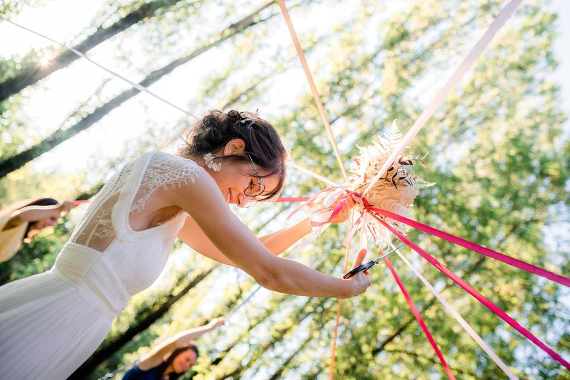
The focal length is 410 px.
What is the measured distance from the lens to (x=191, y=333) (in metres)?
4.99

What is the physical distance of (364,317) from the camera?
768 centimetres

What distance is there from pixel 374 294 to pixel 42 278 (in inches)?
277

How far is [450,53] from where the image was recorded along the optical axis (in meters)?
8.76

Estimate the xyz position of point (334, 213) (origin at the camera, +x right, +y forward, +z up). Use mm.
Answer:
(249, 2062, -118)

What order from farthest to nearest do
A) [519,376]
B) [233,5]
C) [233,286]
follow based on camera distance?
1. [233,286]
2. [233,5]
3. [519,376]

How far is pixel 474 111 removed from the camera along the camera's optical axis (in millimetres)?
8500

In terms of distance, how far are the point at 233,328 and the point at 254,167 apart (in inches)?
312

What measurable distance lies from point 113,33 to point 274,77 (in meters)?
3.40

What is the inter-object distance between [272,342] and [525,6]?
356 inches

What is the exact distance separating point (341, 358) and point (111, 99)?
6.23 metres

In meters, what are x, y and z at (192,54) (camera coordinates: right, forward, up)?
(-1.79, 7.96, 2.63)

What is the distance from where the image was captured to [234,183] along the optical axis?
1.67 meters

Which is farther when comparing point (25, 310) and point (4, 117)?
point (4, 117)

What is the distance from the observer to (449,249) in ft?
26.0

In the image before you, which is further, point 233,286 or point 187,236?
point 233,286

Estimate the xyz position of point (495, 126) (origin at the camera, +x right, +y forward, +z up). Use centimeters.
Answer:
(432, 844, 130)

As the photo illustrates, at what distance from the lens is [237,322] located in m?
8.83

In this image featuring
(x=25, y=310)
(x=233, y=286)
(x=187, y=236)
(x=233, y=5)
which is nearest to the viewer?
(x=25, y=310)

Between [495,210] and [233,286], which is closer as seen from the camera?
[495,210]

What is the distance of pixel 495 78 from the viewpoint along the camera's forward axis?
27.9 ft

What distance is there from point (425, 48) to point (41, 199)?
7579 mm

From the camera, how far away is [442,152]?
316 inches
